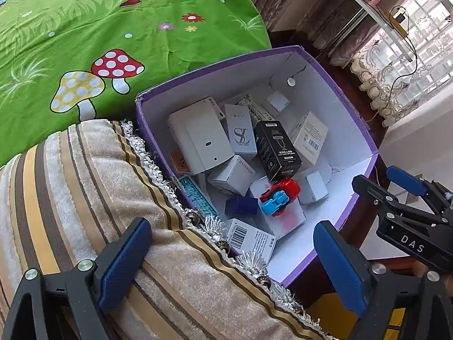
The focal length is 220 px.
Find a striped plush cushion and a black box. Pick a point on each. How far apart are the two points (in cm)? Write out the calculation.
Striped plush cushion: pixel (48, 209), depth ≈ 8.4 cm
Black box: pixel (280, 158), depth ≈ 28.8 cm
Difference in the image plane ≈ 16.4 cm
Depth difference = 28.8 - 8.4 = 20.4 cm
Total distance = √(difference in the image plane² + depth difference²) = √(16.4² + 20.4²) = 26.2 cm
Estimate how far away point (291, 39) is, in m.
1.503
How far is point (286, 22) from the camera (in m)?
1.266
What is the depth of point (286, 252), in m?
0.267
